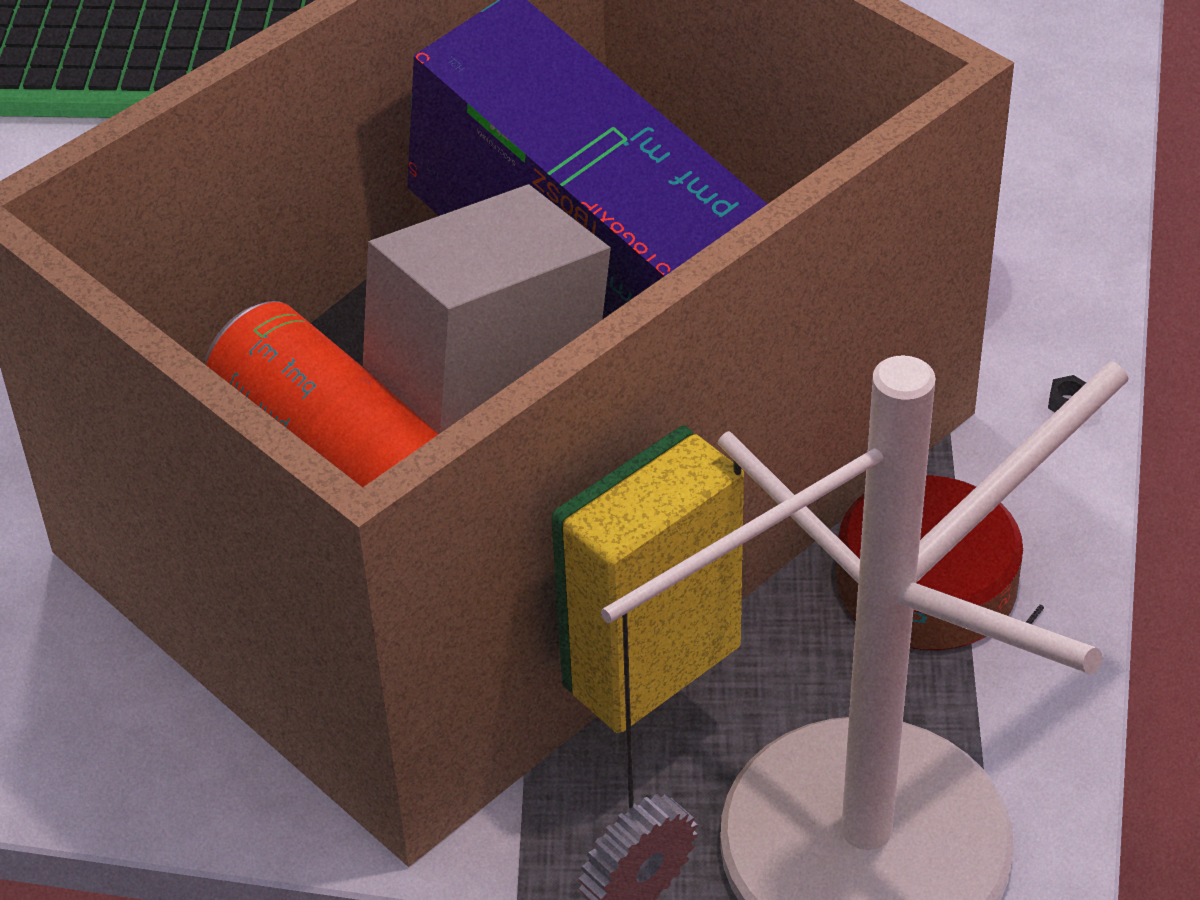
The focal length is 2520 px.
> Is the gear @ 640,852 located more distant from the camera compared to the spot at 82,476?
No
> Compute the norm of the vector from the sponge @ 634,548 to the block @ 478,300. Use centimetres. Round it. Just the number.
12
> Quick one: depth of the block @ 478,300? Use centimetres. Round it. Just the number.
102
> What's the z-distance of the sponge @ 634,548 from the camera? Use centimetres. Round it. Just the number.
98
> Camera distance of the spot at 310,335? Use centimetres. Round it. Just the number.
108
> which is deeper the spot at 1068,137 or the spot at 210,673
spot at 1068,137
